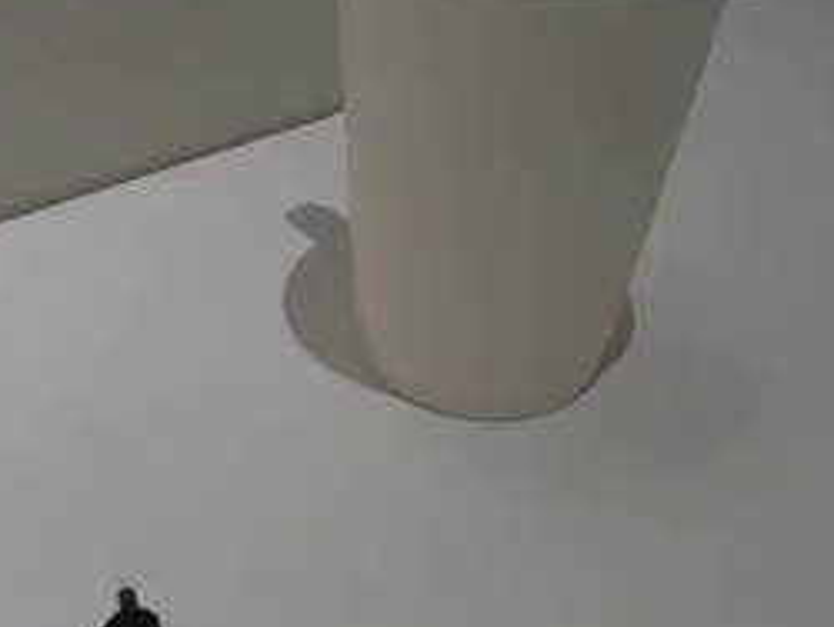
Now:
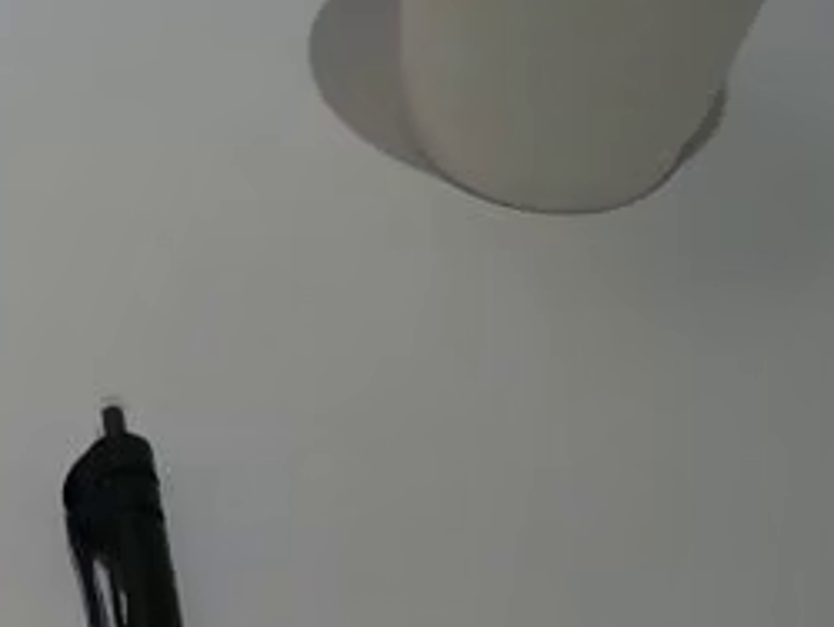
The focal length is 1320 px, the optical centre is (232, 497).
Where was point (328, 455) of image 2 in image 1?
[318, 624]
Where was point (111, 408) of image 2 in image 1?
[125, 590]
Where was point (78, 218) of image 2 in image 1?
[97, 448]
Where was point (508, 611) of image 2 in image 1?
out of view
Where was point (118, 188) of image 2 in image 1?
[129, 422]
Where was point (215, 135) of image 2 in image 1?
[207, 376]
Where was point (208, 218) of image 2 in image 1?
[205, 442]
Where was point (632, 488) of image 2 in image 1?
out of view
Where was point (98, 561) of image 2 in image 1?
out of view
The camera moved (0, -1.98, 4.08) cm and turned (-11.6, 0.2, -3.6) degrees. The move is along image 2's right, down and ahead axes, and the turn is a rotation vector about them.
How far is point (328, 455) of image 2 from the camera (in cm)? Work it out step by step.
Match in image 1: (318, 624)
Lens distortion: small
With the camera's turn undone = (318, 624) rotated by (11.6, -0.2, 3.6) degrees = (314, 361)
Parallax in y = 361 - 455 = -94 px
Pixels from centre = 361 - 497 = -136 px
Depth = (focal length × move down - pixels from centre × move ahead) / parallax = (1320 × (-1.98) - (-136) × 4.08) / (-94) = (-2613.6 - (-554.88)) / (-94) = -2058.72 / (-94) = 21.9 cm
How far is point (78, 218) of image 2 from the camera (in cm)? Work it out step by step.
Match in image 1: (97, 448)
Lens distortion: small
With the camera's turn undone = (97, 448) rotated by (11.6, -0.2, 3.6) degrees = (100, 166)
Parallax in y = 166 - 218 = -52 px
Pixels from centre = 166 - 497 = -331 px
Depth = (focal length × move down - pixels from centre × move ahead) / parallax = (1320 × (-1.98) - (-331) × 4.08) / (-52) = (-2613.6 - (-1350.48)) / (-52) = -1263.12 / (-52) = 24.3 cm
